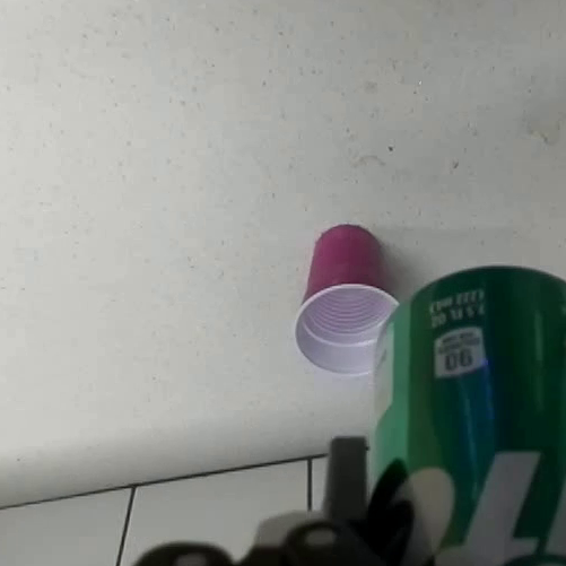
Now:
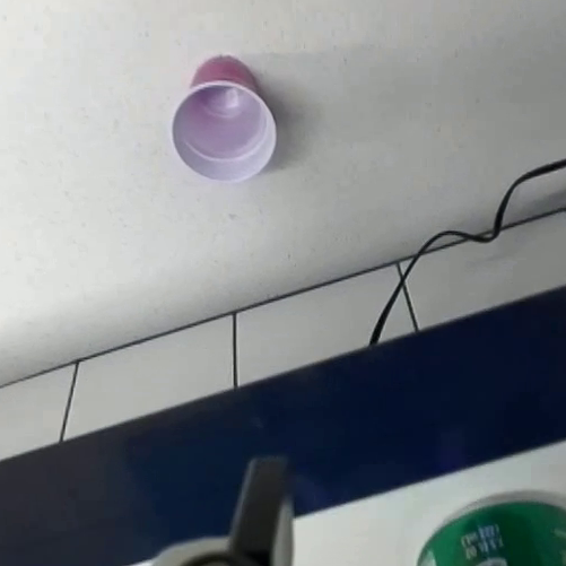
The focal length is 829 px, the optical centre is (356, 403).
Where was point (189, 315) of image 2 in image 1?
[261, 456]
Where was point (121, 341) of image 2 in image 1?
[184, 471]
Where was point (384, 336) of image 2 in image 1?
hidden
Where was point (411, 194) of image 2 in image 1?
hidden
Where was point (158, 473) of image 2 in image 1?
out of view
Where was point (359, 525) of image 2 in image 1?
out of view
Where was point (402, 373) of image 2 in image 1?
out of view
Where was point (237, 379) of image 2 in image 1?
hidden
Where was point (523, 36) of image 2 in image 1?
out of view
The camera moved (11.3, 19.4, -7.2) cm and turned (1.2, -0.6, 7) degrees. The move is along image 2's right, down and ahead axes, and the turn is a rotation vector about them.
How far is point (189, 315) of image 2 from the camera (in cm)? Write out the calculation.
Match in image 1: (261, 456)
Lens distortion: small
Corrected for the turn = (261, 456) rotated by (-1.2, 0.6, -7) degrees = (278, 484)
Shift in y = 484 - 315 = 169 px
Pixels from centre = 484 - 403 = 81 px
Depth = (focal length * move down - pixels from centre * move ahead) / shift = (829 * 19.4 - 81 * (-7.2)) / 169 = (16082.6 - (-583.2)) / 169 = 16665.8 / 169 = 98.6 cm
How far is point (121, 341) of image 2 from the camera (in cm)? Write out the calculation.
Match in image 1: (184, 471)
Lens distortion: small
Corrected for the turn = (184, 471) rotated by (-1.2, 0.6, -7) degrees = (203, 508)
Shift in y = 508 - 341 = 167 px
Pixels from centre = 508 - 403 = 105 px
Depth = (focal length * move down - pixels from centre * move ahead) / shift = (829 * 19.4 - 105 * (-7.2)) / 167 = (16082.6 - (-756)) / 167 = 16838.6 / 167 = 100.8 cm
